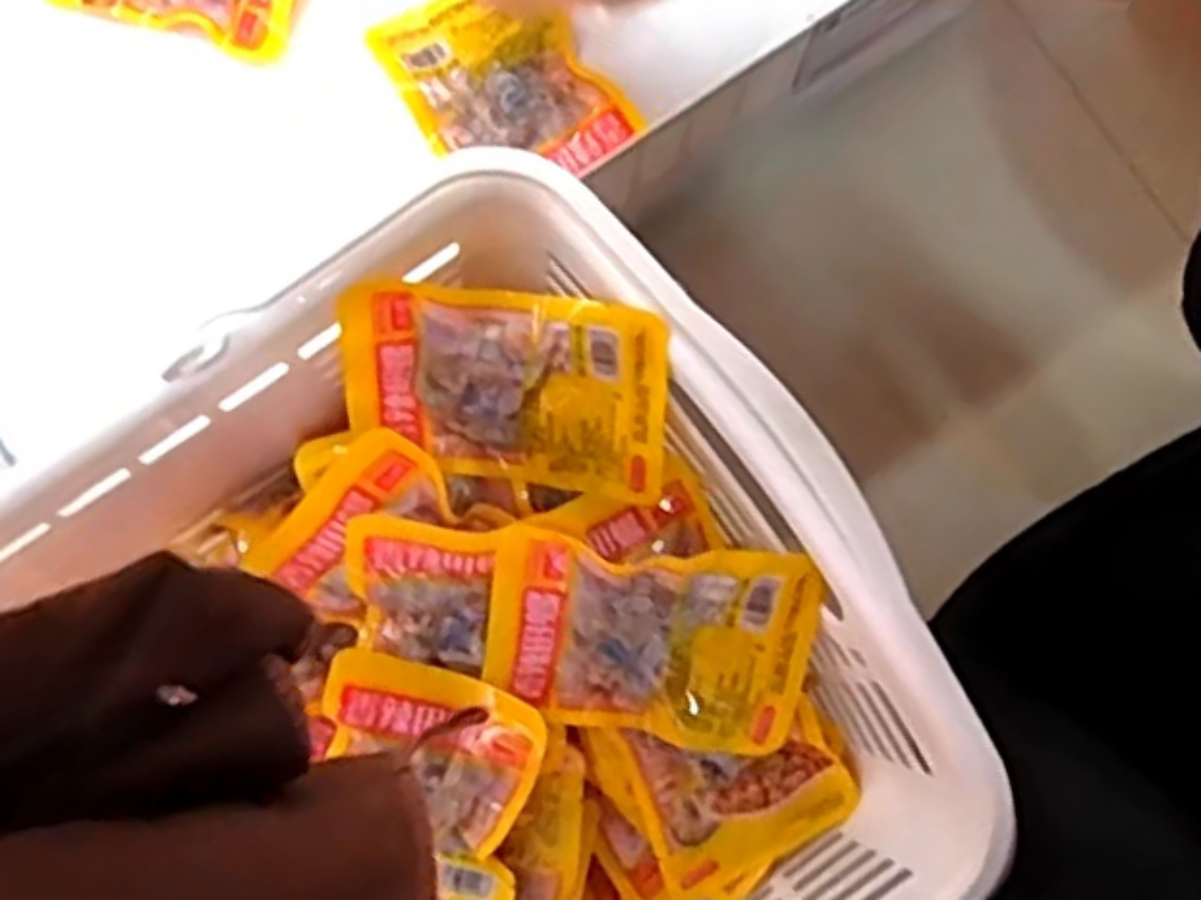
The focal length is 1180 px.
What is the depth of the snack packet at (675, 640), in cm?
43.6
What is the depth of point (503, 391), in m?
0.43
